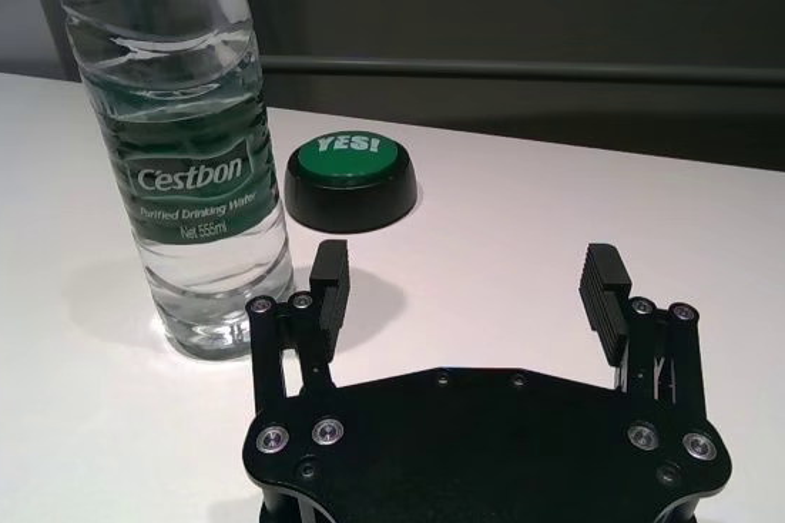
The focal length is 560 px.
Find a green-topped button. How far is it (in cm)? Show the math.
Pixel: (351, 181)
Endpoints: (285, 182), (415, 182)
Span in the image = 415 - 285 = 130 px
Real span ≈ 8.3 cm
Depth = focal length * real span / span in the image = 560 * 8.3 / 130 = 35.8 cm
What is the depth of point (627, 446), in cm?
10.1
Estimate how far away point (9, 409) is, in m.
0.246
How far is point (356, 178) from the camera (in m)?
0.338
